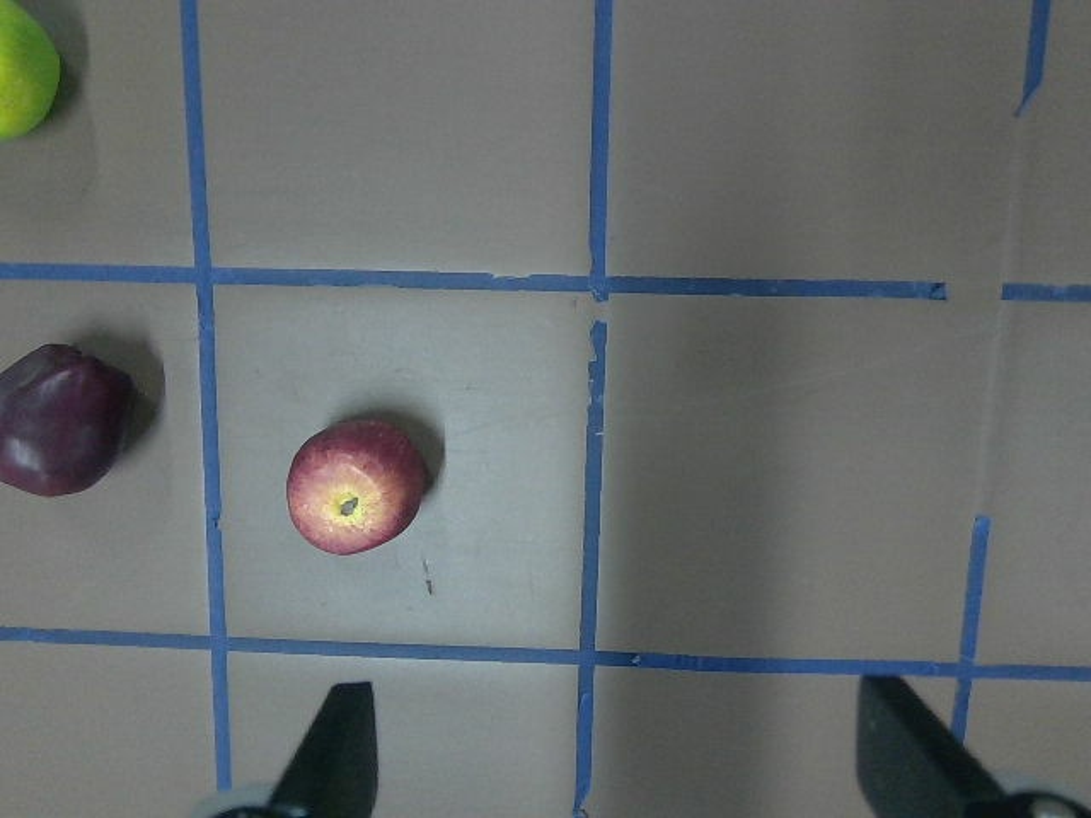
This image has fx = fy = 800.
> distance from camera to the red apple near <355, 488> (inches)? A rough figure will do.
I'd say 17 inches.
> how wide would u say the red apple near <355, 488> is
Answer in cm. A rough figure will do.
It's about 8 centimeters across.
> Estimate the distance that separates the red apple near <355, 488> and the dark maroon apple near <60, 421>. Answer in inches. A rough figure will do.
Straight line: 7 inches.
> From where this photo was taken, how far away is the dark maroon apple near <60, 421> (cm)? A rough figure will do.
Roughly 44 centimeters.
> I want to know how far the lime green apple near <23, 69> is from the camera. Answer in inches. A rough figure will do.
Its depth is about 16 inches.
